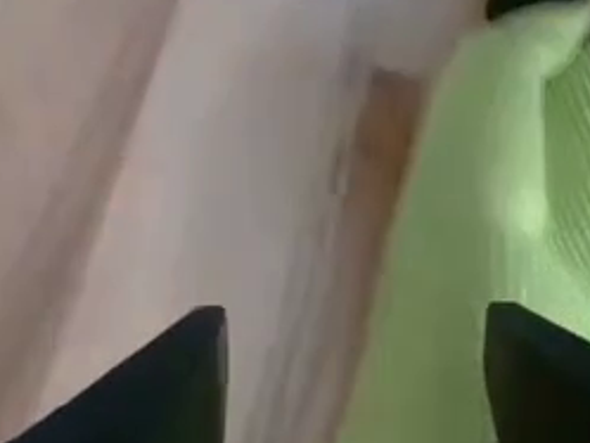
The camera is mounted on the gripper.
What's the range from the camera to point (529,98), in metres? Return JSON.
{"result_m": 0.154}
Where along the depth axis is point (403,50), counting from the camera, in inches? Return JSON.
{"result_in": 6.9}
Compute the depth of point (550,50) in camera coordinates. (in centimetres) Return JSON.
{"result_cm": 15.8}
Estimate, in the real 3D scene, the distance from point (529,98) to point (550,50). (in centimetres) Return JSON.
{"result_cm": 1.2}
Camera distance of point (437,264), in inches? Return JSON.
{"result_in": 5.6}
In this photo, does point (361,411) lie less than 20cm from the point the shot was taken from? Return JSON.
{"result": true}
